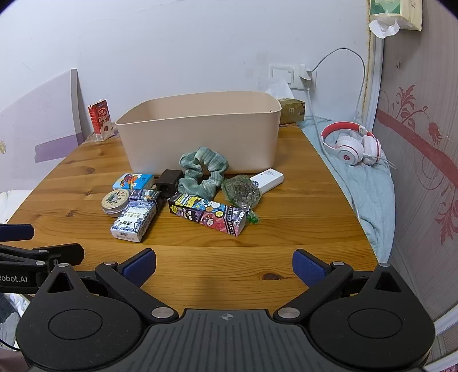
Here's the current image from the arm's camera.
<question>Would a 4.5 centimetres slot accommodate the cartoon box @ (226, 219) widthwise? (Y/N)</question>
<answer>Y.</answer>
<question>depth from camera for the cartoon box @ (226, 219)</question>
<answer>Looks like 26.3 centimetres.</answer>
